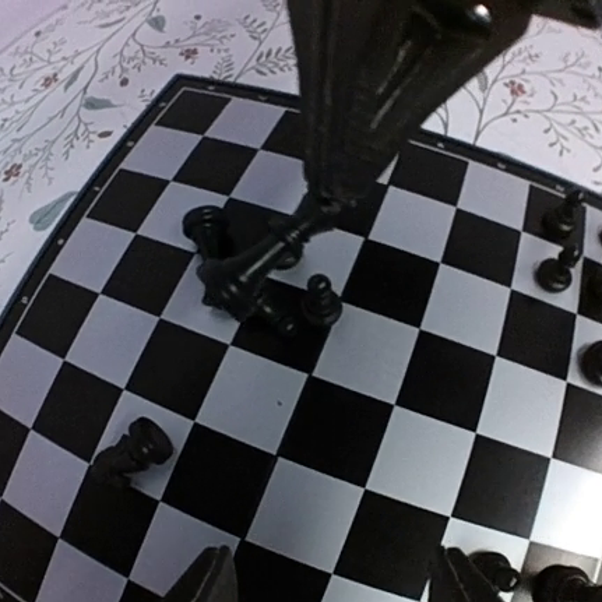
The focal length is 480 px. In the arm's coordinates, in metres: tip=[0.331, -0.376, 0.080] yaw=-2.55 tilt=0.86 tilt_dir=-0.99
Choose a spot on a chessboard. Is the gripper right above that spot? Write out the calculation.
Chessboard: at (395, 433)
Where the gripper would land: (332, 555)
Offset right in the picture ≈ 0.023 m
Offset up in the picture ≈ 0.042 m
Picture right, in the arm's axes = (cos(yaw), sin(yaw)) = (cos(-2.55), sin(-2.55)) = (-0.830, -0.558)
Picture up, in the arm's axes = (-sin(yaw), cos(yaw)) = (0.558, -0.830)
Move = offset right · picture right + offset up · picture up = 0.023 · (-0.830, -0.558) + 0.042 · (0.558, -0.830) = (0.004, -0.048) m
Goal = tip + move = (0.331, -0.376) + (0.004, -0.048) = (0.335, -0.424) m
Distance to move = √(0.004² + (-0.048)²) = 0.048 m
Lined up (within 0.02 m)? 0.048 ≥ 0.02, so no
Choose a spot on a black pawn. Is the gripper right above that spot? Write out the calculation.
Black pawn: at (553, 271)
Where the gripper would land: (332, 555)
Offset right in the picture ≈ 0.094 m
Offset up in the picture ≈ 0.106 m
Picture right, in the arm's axes = (cos(yaw), sin(yaw)) = (cos(-2.55), sin(-2.55)) = (-0.830, -0.558)
Picture up, in the arm's axes = (-sin(yaw), cos(yaw)) = (0.558, -0.830)
Move = offset right · picture right + offset up · picture up = 0.094 · (-0.830, -0.558) + 0.106 · (0.558, -0.830) = (-0.019, -0.140) m
Goal = tip + move = (0.331, -0.376) + (-0.019, -0.140) = (0.312, -0.516) m
Distance to move = √((-0.019)² + (-0.140)²) = 0.141 m
Lined up (within 0.02 m)? 0.141 ≥ 0.02, so no
